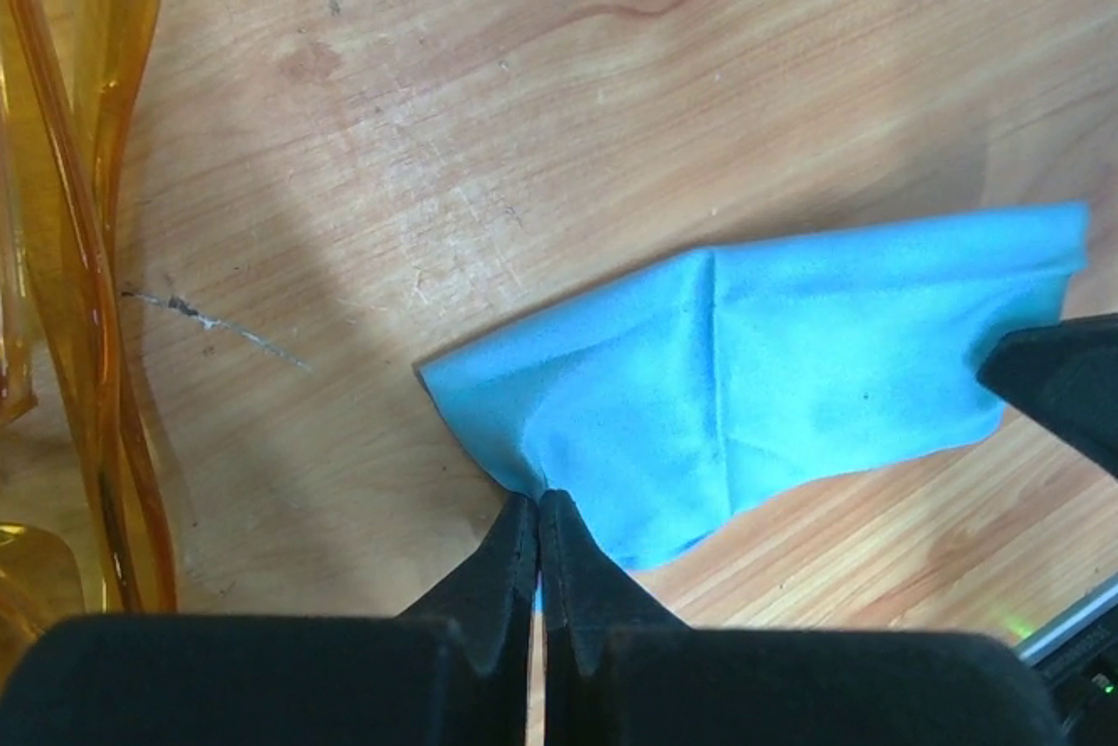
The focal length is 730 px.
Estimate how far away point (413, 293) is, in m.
0.127
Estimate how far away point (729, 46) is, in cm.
13.2
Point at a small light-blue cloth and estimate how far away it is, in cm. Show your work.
Position in the image: (756, 369)
Endpoints: (493, 477), (1085, 248)
Span in pixels = √((1085 − 493)² + (477 − 248)²) = 635 px
Real span ≈ 13.6 cm
Distance = focal length × real span / span in pixels = 730 × 13.6 / 635 = 15.6 cm
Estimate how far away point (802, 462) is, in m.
0.173
